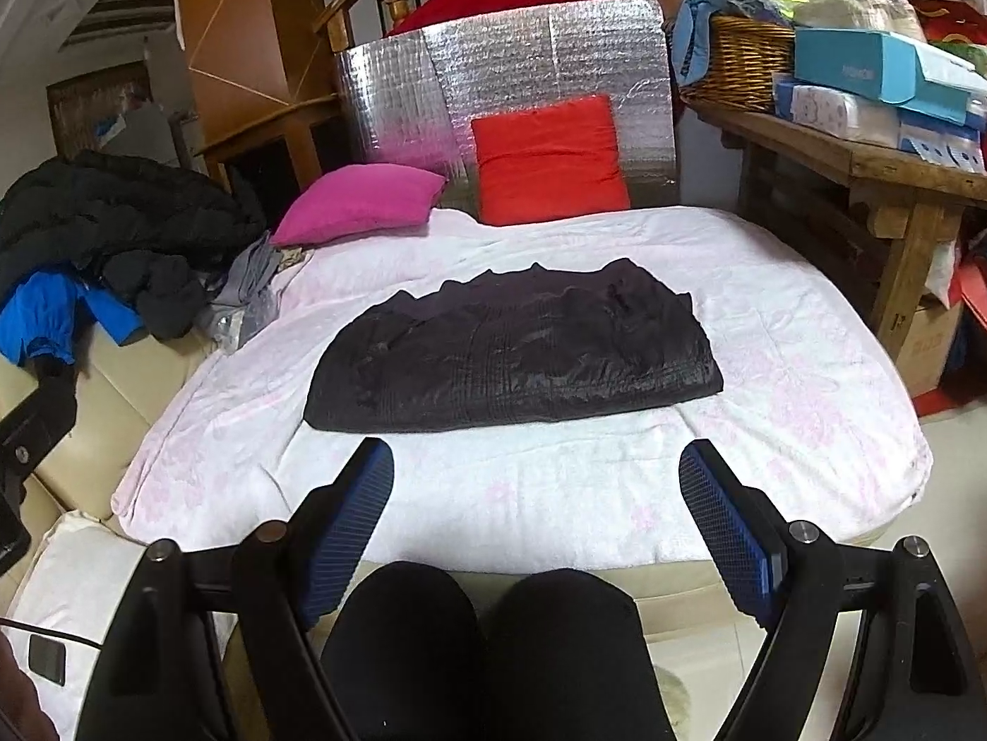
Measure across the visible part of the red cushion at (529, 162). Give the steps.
Real span: about 37.9 cm
Opposite edges: (478, 170), (617, 151)
Span in pixels = sqrt((617 - 478)^2 + (170 - 151)^2) = 140 px
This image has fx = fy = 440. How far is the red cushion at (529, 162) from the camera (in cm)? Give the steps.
Depth = focal length * real span / span in pixels = 440 * 37.9 / 140 = 119.1 cm
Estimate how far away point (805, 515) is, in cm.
32.6
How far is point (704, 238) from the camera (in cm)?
81.8
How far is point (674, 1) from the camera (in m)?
0.728
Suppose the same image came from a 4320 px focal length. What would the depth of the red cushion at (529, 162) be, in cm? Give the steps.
Depth = focal length * real span / span in pixels = 4320 * 37.9 / 140 = 1169.5 cm
